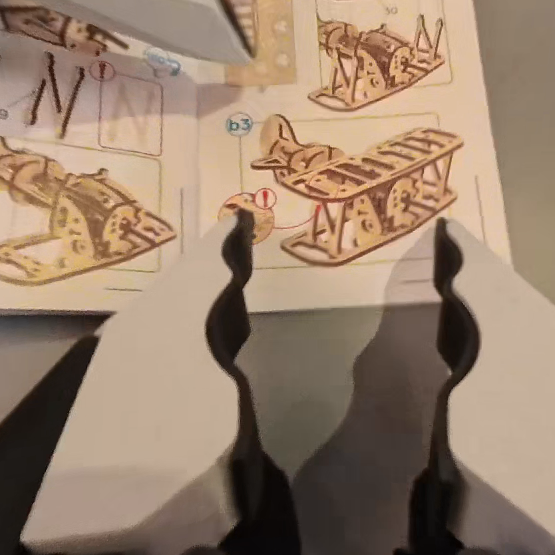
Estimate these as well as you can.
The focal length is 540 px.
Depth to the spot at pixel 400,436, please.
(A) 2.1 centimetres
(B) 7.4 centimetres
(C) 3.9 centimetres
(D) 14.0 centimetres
D
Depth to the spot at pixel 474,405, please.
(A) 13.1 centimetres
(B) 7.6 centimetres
B
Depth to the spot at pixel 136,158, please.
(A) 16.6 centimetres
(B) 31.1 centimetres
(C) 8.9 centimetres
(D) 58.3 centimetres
A
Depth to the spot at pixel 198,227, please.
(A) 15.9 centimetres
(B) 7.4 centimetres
A
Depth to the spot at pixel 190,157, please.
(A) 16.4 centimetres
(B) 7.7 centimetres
A
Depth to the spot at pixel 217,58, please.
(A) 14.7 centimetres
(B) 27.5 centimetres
A
